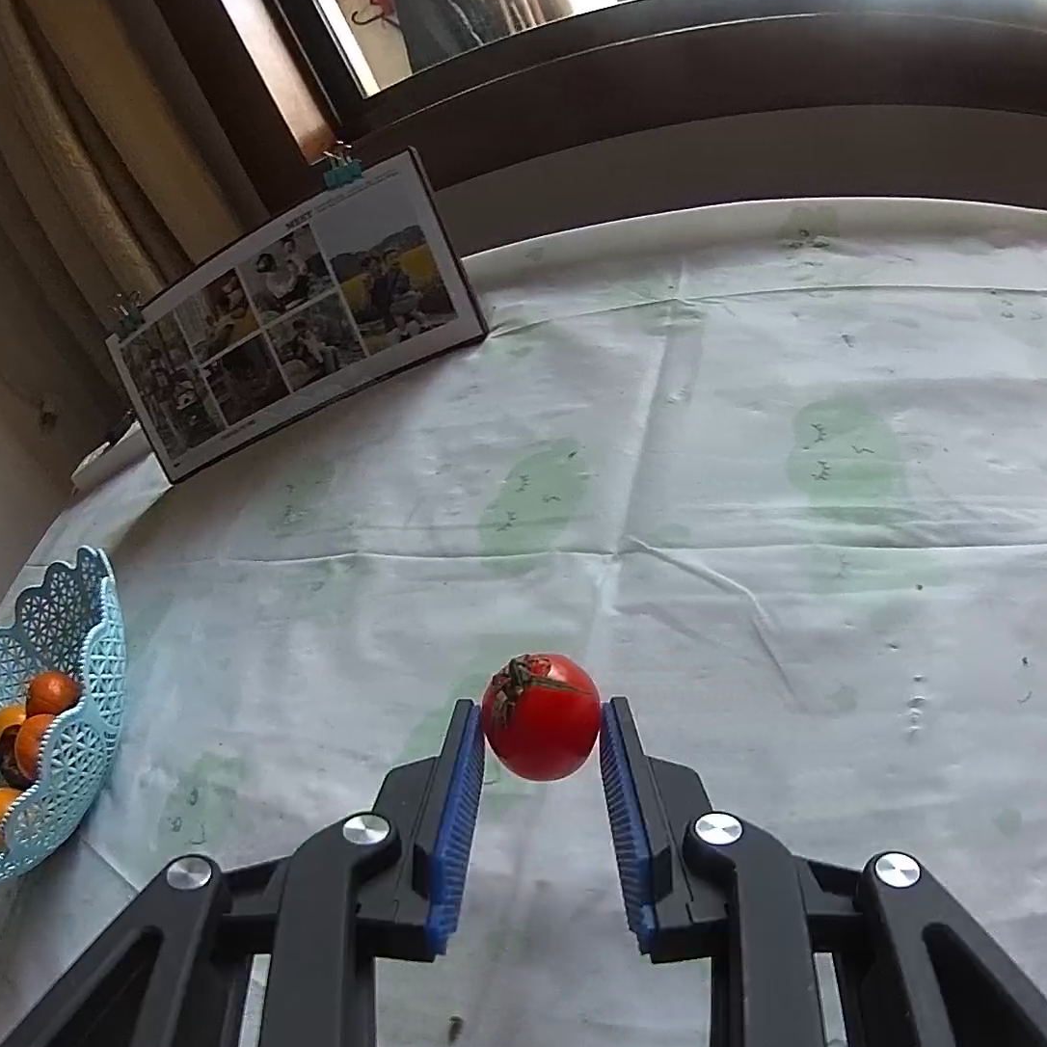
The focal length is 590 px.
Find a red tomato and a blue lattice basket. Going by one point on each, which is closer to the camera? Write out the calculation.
Red tomato: pixel (538, 702), depth ~ 11.4 cm
Blue lattice basket: pixel (67, 628), depth ~ 29.2 cm
Compare the depths: 11.4 < 29.2
Answer: red tomato
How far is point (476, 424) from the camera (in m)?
0.30
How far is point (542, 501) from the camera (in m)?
0.24
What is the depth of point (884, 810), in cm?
11.9
